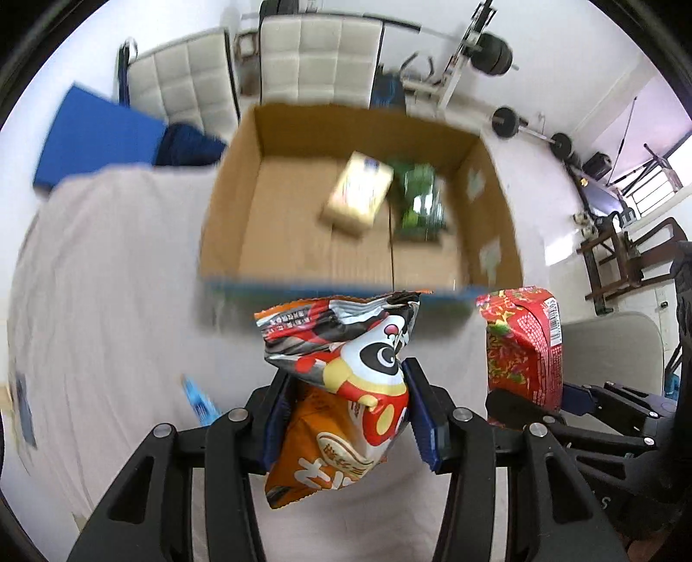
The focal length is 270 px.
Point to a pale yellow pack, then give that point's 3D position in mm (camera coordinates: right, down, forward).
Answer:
(359, 192), at (14, -130, 324)

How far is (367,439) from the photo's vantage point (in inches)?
3.04

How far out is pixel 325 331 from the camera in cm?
9.5

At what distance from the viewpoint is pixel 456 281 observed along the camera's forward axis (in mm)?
354

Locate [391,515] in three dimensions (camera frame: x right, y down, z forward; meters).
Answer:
(0.057, 0.298, 0.260)

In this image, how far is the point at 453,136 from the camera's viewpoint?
0.318 meters

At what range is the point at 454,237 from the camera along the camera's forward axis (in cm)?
37.3

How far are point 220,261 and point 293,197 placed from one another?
148mm

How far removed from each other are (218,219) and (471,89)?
2320 mm

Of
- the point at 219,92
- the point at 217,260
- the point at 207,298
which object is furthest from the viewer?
the point at 219,92

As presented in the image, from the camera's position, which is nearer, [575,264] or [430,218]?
[430,218]

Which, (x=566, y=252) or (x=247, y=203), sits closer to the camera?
(x=247, y=203)

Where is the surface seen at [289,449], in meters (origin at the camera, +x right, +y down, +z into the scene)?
(-0.021, 0.057, 0.082)

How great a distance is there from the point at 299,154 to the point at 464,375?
1.344 feet

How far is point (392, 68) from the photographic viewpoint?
1.394m

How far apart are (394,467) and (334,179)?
41.4cm

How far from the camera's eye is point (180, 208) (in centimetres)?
33.5

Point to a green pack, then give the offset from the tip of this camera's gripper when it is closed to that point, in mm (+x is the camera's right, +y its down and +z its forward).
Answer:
[422,201], offset (98, -158, 198)

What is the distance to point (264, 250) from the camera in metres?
0.332
